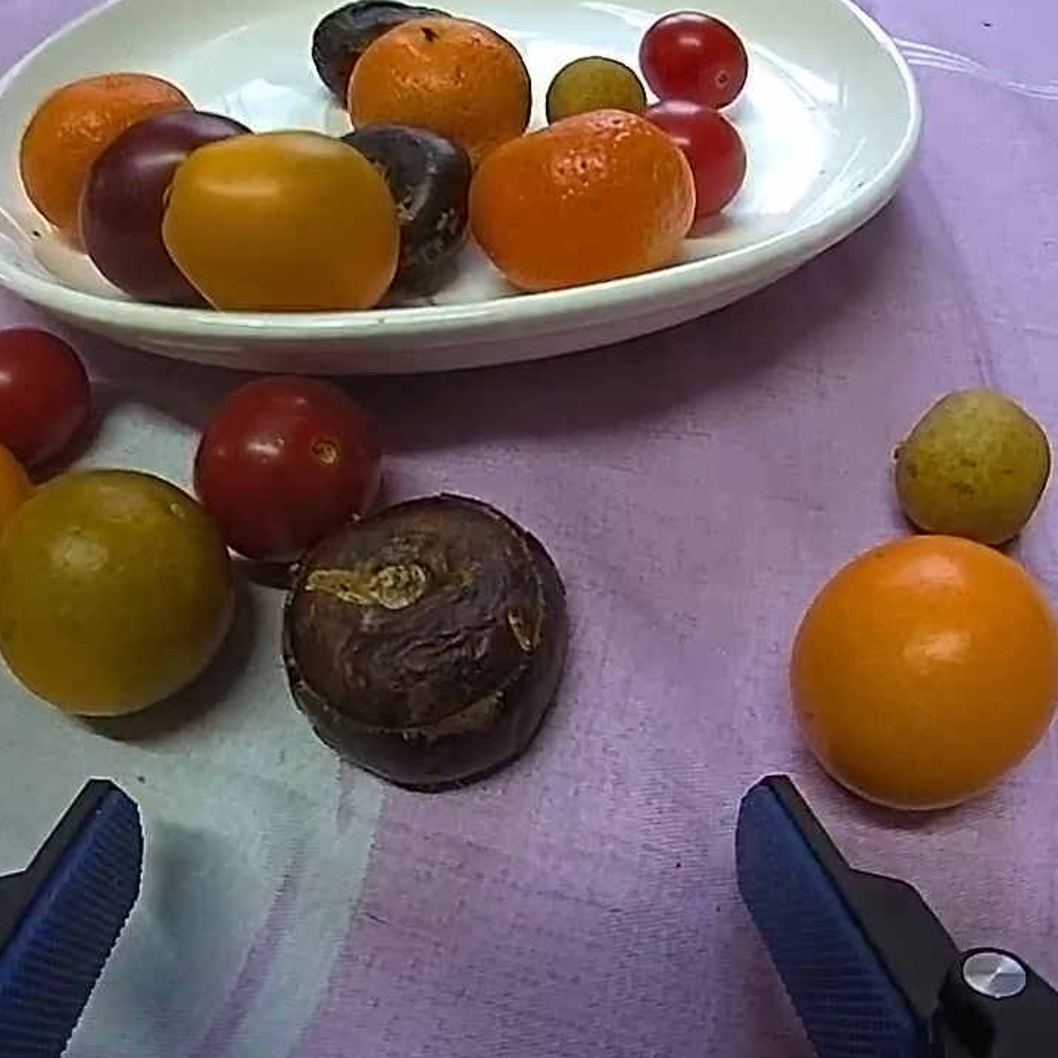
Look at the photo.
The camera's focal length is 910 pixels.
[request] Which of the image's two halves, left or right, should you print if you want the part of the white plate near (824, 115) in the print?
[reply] right
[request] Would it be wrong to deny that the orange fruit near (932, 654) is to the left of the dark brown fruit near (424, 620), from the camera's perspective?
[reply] no
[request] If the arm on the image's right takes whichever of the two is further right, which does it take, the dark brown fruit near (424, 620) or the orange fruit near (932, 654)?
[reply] the orange fruit
